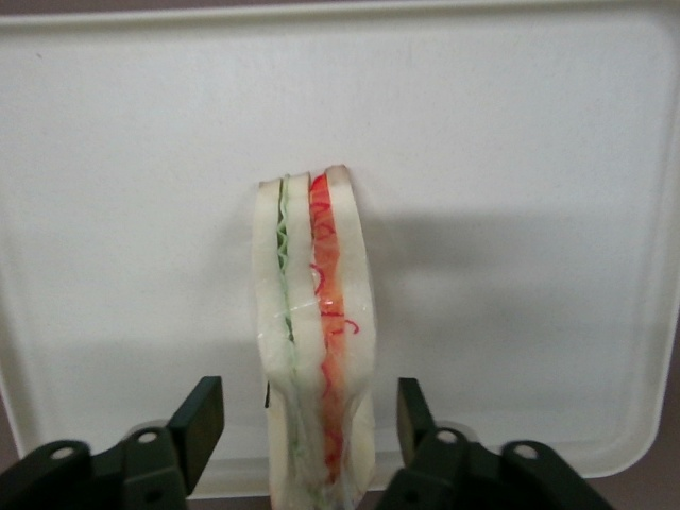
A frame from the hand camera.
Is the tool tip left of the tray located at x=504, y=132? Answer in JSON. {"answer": true}
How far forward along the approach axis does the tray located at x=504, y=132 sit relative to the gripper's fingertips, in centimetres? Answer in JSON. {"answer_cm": 6.1}
